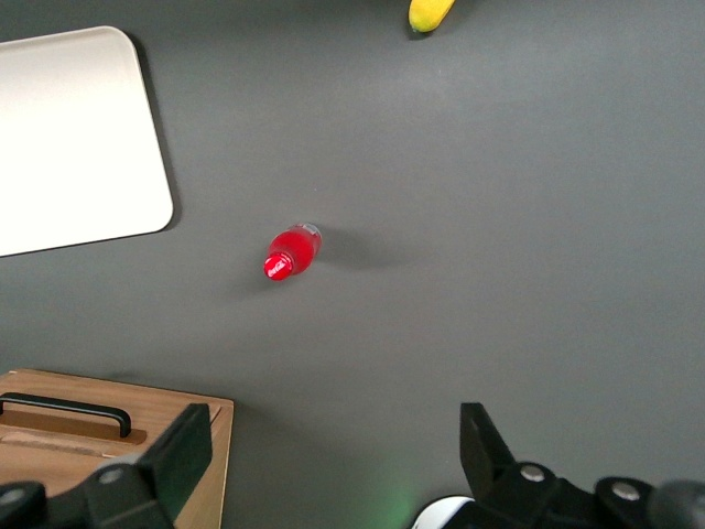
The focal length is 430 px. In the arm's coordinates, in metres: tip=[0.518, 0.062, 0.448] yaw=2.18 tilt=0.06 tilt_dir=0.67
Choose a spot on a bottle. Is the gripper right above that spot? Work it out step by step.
Bottle: pixel (292, 252)
Where the gripper would land: (350, 243)
Gap right in the picture ≈ -0.060 m
Gap up in the picture ≈ 0.010 m (as if seen from straight overhead; perspective puts the point's pixel below the landing spot)
Picture right, in the arm's axes = (cos(yaw), sin(yaw)) = (cos(2.18), sin(2.18)) = (-0.572, 0.820)
Picture up, in the arm's axes = (-sin(yaw), cos(yaw)) = (-0.820, -0.572)
Move = gap right * picture right + gap up * picture up = -0.060 * (-0.572, 0.820) + 0.010 * (-0.820, -0.572) = (0.026, -0.055) m
Target = tip + move = (0.518, 0.062) + (0.026, -0.055) = (0.544, 0.007) m
Length of the move = sqrt(0.026^2 + (-0.055)^2) = 0.061 m
Lined up (within 0.02 m)? 0.061 >= 0.02, so no
